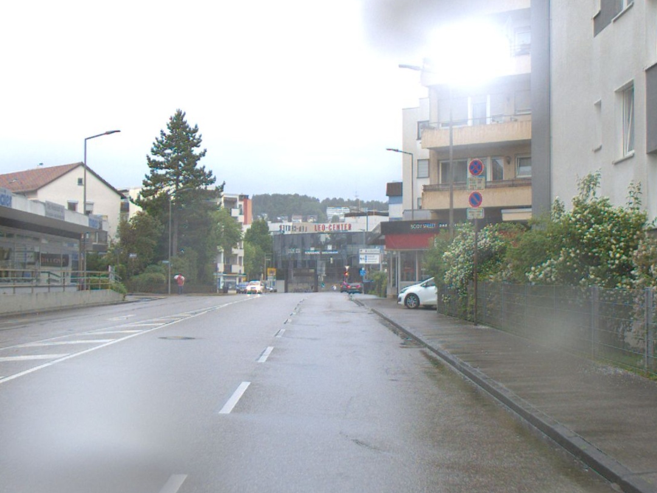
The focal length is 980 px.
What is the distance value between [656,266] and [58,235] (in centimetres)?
3861

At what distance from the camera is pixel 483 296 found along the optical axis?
26.1 m

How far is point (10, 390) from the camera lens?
1157 cm

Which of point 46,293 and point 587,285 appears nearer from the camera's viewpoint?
point 587,285

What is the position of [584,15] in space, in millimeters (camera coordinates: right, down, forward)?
(2090, -1797, 8074)

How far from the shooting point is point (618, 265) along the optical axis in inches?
646

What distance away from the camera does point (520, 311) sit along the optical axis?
21.4 m

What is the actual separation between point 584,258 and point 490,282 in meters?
7.74

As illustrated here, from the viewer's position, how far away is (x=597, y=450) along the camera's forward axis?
26.5 feet

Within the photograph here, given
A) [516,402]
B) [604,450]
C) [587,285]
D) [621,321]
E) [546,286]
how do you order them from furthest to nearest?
[546,286] > [587,285] > [621,321] > [516,402] > [604,450]

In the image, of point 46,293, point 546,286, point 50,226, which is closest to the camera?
point 546,286

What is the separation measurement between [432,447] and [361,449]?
61 cm

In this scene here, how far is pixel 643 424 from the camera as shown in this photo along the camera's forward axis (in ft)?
29.5

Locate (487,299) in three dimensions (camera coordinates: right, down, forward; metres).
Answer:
(4.10, 1.31, 25.38)

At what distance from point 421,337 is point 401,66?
16.8 metres

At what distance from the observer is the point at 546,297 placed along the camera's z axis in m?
18.7

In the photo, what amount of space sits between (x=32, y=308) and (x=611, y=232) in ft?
87.9

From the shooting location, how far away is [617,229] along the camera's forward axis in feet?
54.3

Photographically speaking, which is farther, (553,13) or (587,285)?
(587,285)

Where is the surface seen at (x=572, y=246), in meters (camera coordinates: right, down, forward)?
(4.18, 0.01, 16.84)

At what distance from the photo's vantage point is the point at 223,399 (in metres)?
11.3

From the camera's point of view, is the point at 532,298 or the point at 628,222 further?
the point at 532,298

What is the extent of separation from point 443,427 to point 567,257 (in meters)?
8.06
